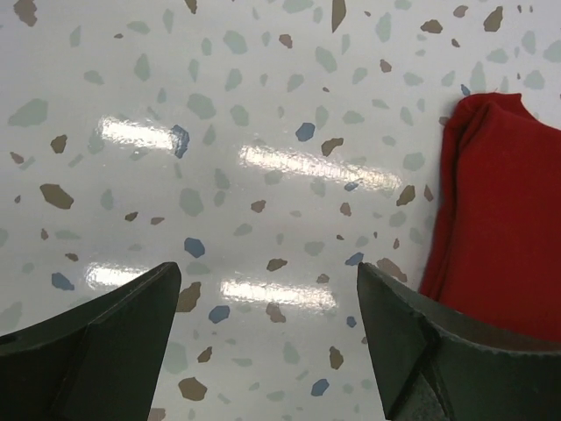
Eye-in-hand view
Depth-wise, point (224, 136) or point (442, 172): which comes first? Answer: Point (224, 136)
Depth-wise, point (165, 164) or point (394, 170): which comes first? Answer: Point (165, 164)
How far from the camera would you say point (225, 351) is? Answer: 9.7 inches
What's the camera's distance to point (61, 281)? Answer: 8.7 inches
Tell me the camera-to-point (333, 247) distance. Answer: 10.2 inches
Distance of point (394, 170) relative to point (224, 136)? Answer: 5.2 inches
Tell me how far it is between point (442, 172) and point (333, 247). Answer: 4.3 inches
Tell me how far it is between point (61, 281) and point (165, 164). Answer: 4.0 inches
